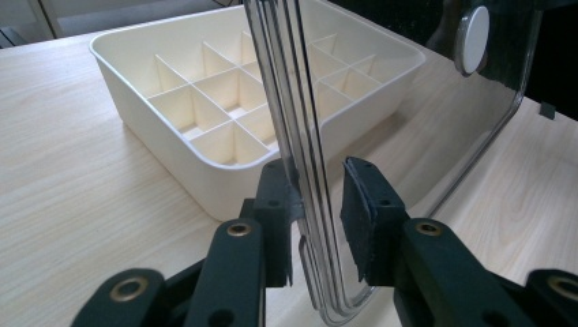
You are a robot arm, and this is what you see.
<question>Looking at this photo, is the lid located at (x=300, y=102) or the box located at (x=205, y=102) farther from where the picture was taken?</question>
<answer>the box</answer>
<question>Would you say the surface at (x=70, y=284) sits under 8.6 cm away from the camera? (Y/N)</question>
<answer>N</answer>
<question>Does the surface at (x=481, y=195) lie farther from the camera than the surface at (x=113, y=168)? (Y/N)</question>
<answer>Y</answer>
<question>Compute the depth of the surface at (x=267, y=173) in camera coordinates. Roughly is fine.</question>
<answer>9 cm</answer>
